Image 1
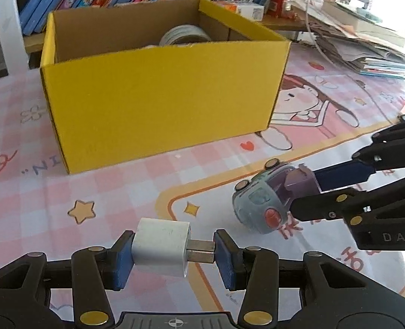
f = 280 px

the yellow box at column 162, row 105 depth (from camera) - 24.6 centimetres
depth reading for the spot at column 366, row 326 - 5.1 centimetres
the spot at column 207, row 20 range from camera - 38.9 centimetres
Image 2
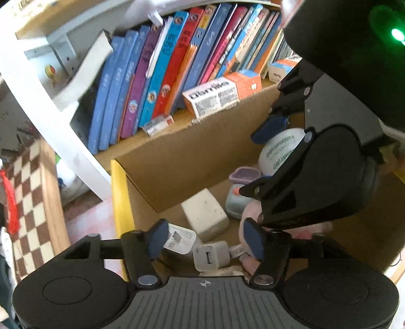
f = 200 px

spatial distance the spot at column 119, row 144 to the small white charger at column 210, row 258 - 28.9 centimetres
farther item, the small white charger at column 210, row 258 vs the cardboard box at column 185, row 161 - the cardboard box
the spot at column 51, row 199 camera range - 24.3 centimetres
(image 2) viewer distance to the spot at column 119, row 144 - 36.7 centimetres
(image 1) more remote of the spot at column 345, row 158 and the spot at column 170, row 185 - the spot at column 345, row 158
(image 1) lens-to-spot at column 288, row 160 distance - 30.9 centimetres
